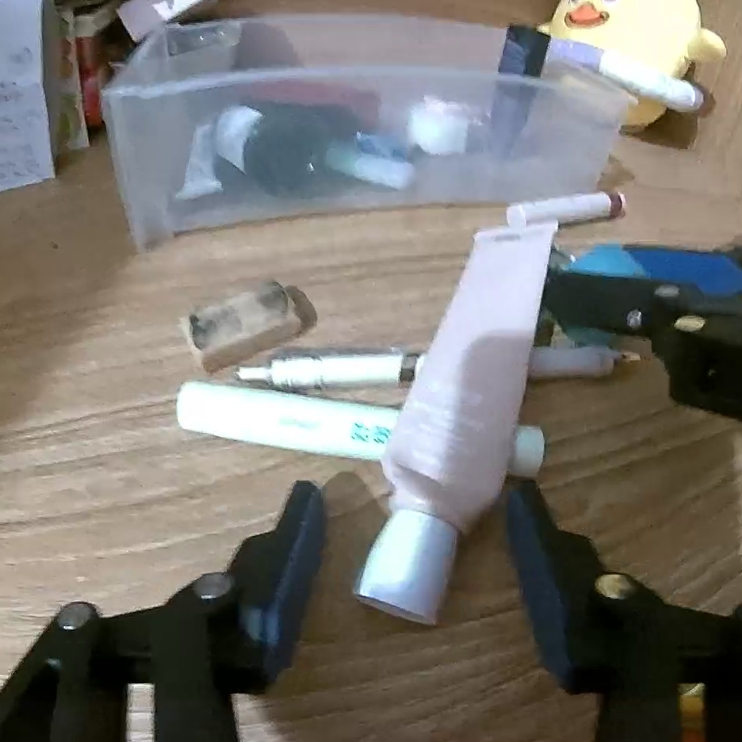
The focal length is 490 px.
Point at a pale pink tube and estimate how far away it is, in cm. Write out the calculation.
Pixel: (445, 457)
Edges: (409, 392), (513, 435)
Size in pixels = sqrt((513 - 409)^2 + (435 - 392)^2) = 113 px
Actual size: about 3.1 cm
Distance = focal length * actual size / size in pixels = 490 * 3.1 / 113 = 13.4 cm
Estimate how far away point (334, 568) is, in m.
0.120
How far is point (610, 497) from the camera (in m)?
0.144
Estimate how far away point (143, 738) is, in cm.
8.0
